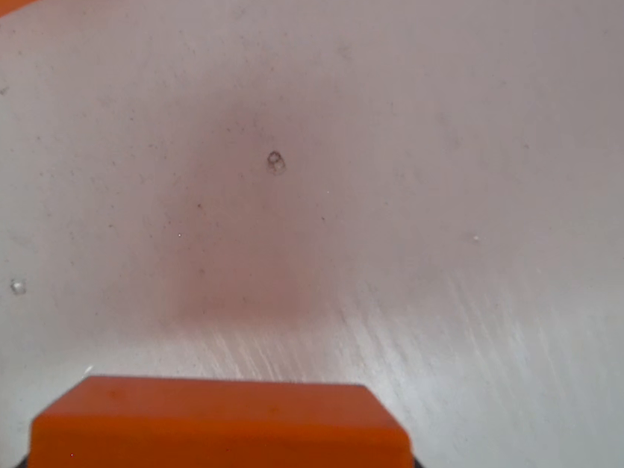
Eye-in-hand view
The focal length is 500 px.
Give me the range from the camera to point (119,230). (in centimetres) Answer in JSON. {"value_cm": 13.0}
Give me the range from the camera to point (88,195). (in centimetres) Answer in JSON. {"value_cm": 12.8}
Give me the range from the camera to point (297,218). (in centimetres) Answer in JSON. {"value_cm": 13.8}
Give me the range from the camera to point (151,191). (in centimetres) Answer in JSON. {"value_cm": 13.0}
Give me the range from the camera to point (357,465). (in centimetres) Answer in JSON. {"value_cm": 7.9}
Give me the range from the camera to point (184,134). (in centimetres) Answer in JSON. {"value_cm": 13.0}
